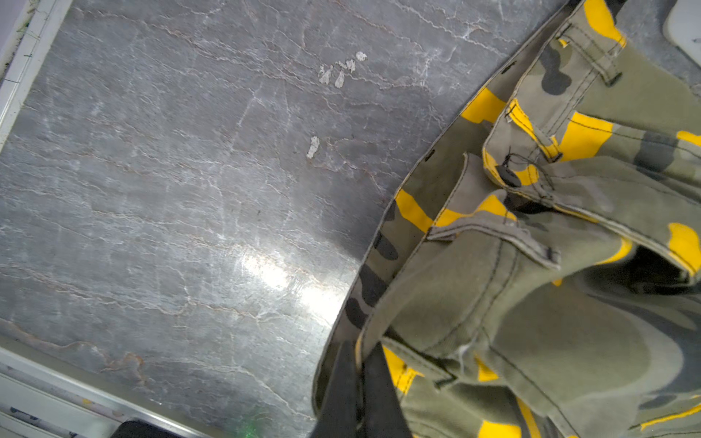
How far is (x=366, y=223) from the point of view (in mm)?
195

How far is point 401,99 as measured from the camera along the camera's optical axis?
0.601 ft

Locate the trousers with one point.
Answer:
(532,265)

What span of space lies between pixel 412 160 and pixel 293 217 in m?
0.10

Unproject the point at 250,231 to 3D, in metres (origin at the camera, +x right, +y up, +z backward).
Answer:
(-0.078, -0.011, -0.186)

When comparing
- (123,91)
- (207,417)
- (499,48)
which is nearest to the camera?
(123,91)

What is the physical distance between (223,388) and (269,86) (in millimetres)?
225

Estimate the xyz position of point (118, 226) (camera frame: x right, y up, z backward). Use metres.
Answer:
(-0.168, -0.007, -0.175)

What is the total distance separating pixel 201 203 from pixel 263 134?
6.6 centimetres

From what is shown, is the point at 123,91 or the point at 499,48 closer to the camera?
the point at 123,91

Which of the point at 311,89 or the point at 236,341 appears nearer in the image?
the point at 311,89

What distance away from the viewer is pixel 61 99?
0.16 meters

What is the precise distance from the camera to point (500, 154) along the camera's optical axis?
0.17 meters

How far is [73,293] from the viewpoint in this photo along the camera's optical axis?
0.588ft

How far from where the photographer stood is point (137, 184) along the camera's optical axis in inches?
6.80

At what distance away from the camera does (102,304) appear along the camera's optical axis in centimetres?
18.3

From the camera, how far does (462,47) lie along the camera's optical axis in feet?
0.60

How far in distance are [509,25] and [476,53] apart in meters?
0.03
